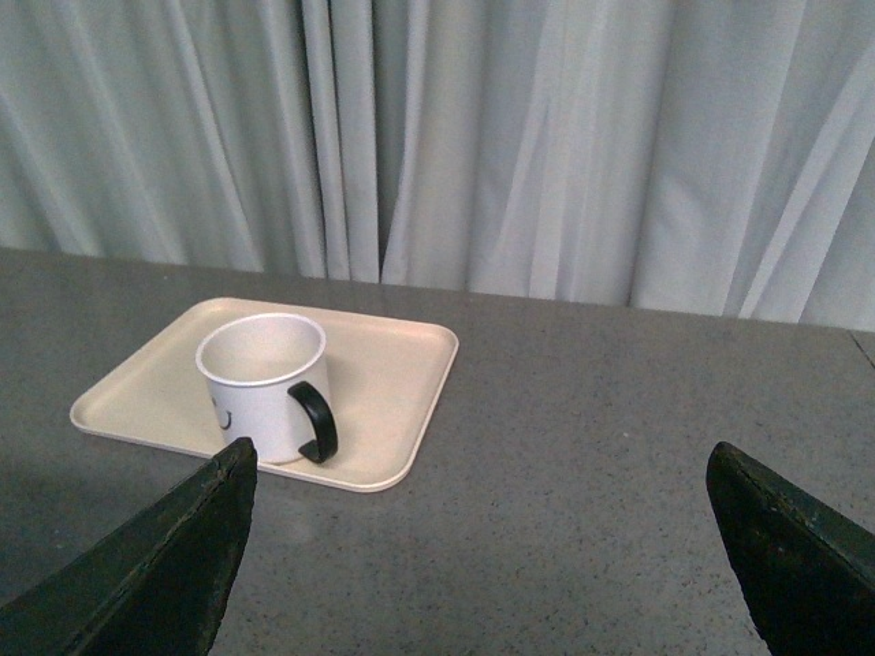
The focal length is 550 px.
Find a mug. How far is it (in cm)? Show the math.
Location: (263, 362)
Edge pixels: (257, 314), (273, 462)
Span in pixels = sqrt((273 - 257)**2 + (462 - 314)**2) = 149 px
Physical span ~ 11.9 cm
Distance = focal length * physical span / span in pixels = 550 * 11.9 / 149 = 43.9 cm
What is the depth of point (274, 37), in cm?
52.7
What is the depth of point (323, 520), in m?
0.374
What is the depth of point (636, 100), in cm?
50.8
